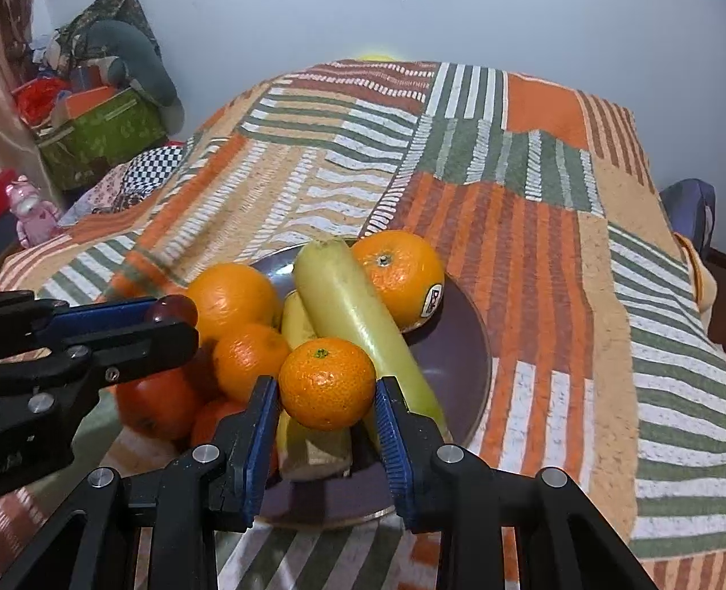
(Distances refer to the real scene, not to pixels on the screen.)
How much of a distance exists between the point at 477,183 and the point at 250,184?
0.224m

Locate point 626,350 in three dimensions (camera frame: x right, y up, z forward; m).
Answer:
(0.180, -0.036, 0.187)

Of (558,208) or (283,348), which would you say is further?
(558,208)

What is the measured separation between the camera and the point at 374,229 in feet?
0.933

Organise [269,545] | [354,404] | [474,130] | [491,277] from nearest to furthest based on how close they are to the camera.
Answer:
[354,404]
[269,545]
[491,277]
[474,130]

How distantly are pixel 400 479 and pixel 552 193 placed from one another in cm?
32.0

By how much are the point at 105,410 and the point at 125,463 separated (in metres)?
0.049

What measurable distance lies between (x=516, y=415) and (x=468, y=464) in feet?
0.374

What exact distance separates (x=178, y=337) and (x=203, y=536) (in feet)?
0.257

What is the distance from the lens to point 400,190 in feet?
1.018

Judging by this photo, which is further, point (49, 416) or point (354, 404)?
point (354, 404)

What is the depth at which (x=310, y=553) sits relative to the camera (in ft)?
0.421

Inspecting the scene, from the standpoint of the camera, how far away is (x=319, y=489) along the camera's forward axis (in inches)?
5.82

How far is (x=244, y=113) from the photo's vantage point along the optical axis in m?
0.375

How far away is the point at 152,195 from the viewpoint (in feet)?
1.440

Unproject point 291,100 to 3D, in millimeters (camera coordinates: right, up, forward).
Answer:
(-82, 241, 383)

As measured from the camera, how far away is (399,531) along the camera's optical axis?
134 millimetres

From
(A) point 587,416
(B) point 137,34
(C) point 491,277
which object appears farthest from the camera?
(B) point 137,34

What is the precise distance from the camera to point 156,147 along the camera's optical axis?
1.301 meters

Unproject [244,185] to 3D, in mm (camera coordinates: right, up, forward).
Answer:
(-119, 113, 333)

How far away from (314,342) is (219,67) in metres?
1.446

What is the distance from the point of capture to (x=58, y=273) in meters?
0.255

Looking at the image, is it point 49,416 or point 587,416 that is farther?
point 587,416
